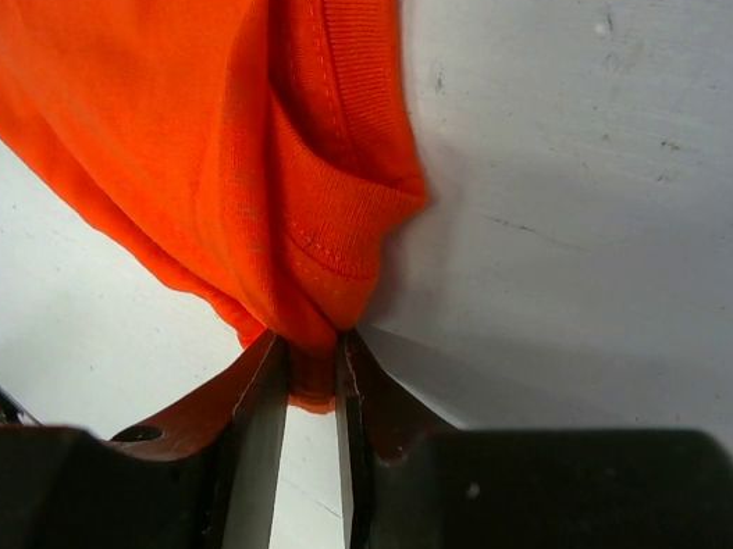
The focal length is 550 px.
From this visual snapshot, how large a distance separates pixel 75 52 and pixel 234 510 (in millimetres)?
144

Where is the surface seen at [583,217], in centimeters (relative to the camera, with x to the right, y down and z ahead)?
(3.9, -1.0, 9.9)

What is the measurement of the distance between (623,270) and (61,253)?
243mm

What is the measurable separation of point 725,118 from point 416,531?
0.250 ft

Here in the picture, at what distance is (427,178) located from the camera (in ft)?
0.375

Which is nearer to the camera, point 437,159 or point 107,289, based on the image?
point 437,159

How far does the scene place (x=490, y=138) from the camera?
0.103 metres

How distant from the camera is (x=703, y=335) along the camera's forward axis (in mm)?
96

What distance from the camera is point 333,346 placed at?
0.139 m

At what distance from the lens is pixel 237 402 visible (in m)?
0.089

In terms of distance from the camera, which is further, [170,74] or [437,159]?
[170,74]

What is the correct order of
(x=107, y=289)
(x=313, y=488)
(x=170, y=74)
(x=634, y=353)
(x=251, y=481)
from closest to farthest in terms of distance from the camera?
(x=251, y=481), (x=634, y=353), (x=170, y=74), (x=313, y=488), (x=107, y=289)

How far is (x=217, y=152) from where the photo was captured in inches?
4.84

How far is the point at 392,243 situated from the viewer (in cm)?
12.7

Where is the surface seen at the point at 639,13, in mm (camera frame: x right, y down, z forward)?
(40, -38, 81)

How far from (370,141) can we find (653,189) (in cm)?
5.4

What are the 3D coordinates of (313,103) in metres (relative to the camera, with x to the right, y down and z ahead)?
(-0.011, -0.037, 0.117)

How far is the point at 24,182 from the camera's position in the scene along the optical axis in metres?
0.242

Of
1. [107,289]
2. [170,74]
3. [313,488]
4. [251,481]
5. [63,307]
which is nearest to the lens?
[251,481]

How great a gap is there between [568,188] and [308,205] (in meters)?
0.054

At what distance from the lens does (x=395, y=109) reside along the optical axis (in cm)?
11.0

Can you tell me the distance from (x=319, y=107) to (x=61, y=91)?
0.315 feet

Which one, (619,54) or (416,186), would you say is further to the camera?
(416,186)
